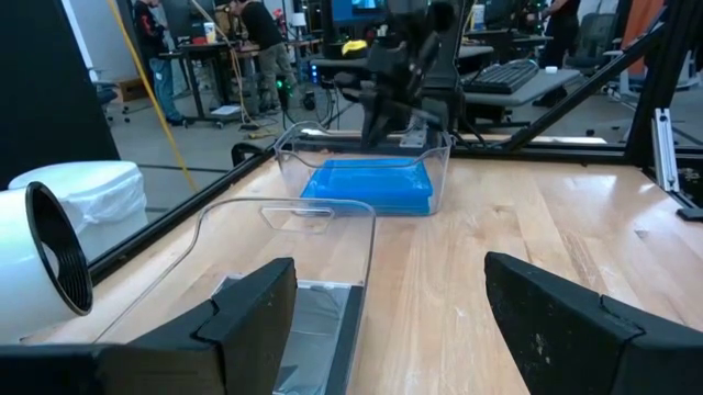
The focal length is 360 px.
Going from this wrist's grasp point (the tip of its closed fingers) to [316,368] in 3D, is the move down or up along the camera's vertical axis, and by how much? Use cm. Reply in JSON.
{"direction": "down", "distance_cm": 13.1}

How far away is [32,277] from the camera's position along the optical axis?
0.242m

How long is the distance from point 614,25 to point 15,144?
5.697 m

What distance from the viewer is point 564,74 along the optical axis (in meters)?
1.231

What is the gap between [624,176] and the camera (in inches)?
25.02

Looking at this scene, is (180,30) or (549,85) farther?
(180,30)

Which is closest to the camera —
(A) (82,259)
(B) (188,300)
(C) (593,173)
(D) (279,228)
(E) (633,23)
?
(A) (82,259)

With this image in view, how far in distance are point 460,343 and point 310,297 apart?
167 mm

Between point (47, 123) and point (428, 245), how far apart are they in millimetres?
2627

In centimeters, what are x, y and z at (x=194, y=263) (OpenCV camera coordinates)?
(-21.6, 8.5, 47.8)

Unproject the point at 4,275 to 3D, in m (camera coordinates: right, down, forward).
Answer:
(-0.234, 0.050, 0.236)

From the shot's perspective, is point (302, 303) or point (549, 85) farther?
point (549, 85)

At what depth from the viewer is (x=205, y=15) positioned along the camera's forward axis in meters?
4.201

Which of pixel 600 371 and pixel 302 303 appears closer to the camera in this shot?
pixel 600 371

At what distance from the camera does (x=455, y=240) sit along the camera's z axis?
0.486 meters

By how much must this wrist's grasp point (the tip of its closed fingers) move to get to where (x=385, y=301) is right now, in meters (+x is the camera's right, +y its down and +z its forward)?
(0.023, 0.091, 0.280)

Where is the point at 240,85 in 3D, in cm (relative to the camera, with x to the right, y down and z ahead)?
(-145.8, -147.5, 450.6)

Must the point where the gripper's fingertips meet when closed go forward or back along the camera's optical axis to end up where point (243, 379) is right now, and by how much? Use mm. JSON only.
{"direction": "back", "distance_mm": 40}

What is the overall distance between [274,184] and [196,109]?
4.826m

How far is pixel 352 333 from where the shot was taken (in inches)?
13.74

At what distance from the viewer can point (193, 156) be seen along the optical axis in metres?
3.585

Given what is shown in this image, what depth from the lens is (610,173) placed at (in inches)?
25.57

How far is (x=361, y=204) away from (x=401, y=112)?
15.4 centimetres

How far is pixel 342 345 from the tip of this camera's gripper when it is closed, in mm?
256

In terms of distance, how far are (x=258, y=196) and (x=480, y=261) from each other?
1.343ft

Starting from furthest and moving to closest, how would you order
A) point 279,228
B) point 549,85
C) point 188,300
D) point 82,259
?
1. point 549,85
2. point 279,228
3. point 188,300
4. point 82,259

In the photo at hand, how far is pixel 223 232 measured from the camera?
551mm
